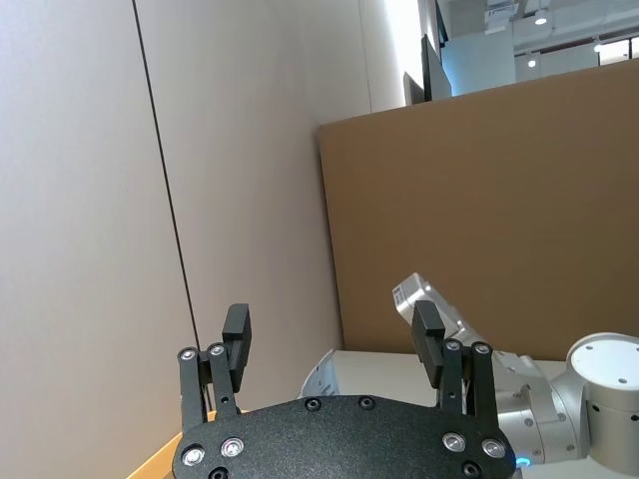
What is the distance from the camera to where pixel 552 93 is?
0.627 meters

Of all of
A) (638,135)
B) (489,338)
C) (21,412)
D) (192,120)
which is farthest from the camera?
(489,338)

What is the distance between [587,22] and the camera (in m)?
4.042

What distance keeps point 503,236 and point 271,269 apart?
16.50 inches

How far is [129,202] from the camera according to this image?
0.419m

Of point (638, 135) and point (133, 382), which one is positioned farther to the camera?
point (638, 135)

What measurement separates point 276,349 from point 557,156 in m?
0.571

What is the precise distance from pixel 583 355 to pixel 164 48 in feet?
1.752

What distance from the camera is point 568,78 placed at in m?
0.613

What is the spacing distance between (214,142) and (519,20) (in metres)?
4.902

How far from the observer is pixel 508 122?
66.4 centimetres

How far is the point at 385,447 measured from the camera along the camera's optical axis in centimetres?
11.2

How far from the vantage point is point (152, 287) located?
17.39 inches

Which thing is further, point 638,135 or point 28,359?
point 638,135

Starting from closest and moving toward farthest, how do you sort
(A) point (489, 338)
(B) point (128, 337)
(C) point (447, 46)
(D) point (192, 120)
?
(B) point (128, 337) < (D) point (192, 120) < (A) point (489, 338) < (C) point (447, 46)

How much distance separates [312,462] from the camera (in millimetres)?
110

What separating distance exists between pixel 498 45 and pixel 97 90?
473.9 centimetres

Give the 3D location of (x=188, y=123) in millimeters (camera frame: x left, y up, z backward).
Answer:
(168, 152, -505)

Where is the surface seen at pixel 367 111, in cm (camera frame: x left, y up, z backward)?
(-15.5, 40.7, -122.7)

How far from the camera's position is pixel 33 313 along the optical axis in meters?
0.325

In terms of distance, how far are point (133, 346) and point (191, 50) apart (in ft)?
1.241

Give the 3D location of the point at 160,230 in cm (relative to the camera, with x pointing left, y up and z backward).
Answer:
(18.4, 1.3, -45.6)
